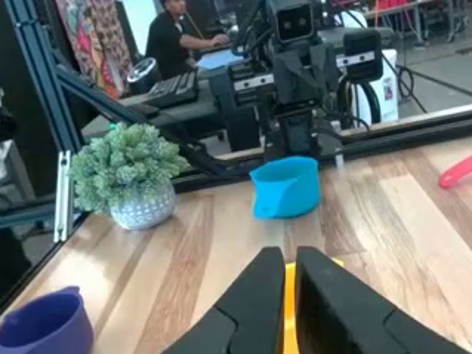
the light blue cup physical width	7.9 centimetres.
the light blue cup range from camera	57.8 centimetres.
